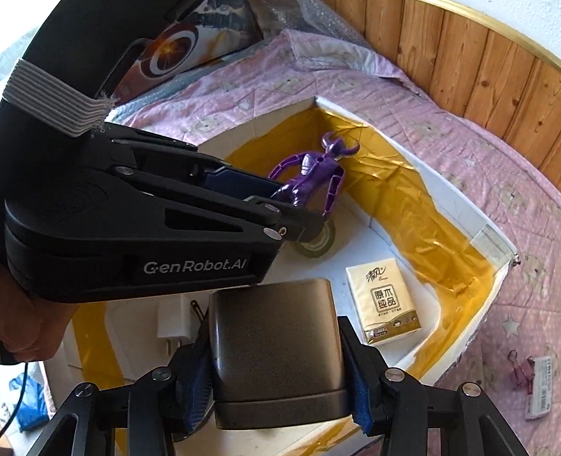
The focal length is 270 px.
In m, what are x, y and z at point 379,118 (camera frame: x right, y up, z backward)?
(0.165, 0.186, -0.410)

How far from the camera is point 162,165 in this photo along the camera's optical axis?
124 mm

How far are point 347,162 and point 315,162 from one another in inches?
4.23

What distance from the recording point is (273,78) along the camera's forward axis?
0.50 meters

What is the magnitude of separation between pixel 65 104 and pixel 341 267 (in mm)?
261

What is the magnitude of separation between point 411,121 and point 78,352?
0.54 meters

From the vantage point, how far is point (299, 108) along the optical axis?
9.50 inches

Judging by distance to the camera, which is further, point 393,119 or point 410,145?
point 393,119

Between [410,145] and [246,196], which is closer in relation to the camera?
[246,196]

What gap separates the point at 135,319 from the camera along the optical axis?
24.3cm

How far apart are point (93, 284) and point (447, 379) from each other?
27.6 cm

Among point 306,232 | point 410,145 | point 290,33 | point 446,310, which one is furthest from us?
point 290,33

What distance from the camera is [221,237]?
7.1 centimetres

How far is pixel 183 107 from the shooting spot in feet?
1.52

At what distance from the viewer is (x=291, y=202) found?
0.525 ft

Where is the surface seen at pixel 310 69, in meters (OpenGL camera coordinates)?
(0.064, 0.342, -0.511)

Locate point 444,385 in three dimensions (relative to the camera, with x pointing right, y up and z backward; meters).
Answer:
(0.155, -0.142, -0.188)

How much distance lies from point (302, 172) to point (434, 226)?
12.4 cm

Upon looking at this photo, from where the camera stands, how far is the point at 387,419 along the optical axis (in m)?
0.06

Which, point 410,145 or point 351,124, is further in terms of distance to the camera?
point 410,145

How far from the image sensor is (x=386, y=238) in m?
0.28

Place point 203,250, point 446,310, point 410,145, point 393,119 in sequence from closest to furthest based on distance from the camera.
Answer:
point 203,250 < point 446,310 < point 410,145 < point 393,119
